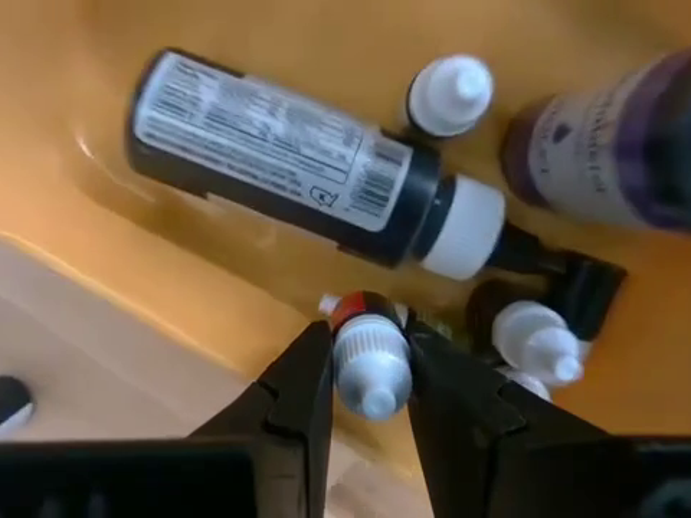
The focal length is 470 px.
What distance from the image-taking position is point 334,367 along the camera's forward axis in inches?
3.79

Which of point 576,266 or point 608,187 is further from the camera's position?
point 576,266

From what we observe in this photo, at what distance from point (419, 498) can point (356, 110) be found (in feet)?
0.42

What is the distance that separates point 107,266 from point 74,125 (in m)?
0.05

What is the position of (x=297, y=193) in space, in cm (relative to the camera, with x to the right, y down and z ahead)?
(-1.1, -1.5, 10.9)

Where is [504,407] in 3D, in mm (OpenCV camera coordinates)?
(22, 21, 66)

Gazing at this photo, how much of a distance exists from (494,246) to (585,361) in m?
0.05

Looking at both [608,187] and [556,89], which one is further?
[556,89]

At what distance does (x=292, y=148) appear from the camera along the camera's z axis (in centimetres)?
10.9

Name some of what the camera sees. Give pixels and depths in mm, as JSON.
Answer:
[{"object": "small white-capped food coloring bottle", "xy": [370, 361], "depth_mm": 93}, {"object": "orange bin", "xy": [33, 160], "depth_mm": 122}]

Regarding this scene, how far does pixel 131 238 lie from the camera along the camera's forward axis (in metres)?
0.13

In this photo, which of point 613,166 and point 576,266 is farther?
point 576,266

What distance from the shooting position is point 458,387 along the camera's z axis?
73mm

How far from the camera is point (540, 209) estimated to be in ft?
0.45

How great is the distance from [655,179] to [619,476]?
2.21 inches

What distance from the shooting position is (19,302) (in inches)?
5.83

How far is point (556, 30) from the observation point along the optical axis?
0.14 metres

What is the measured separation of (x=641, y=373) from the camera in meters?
0.13
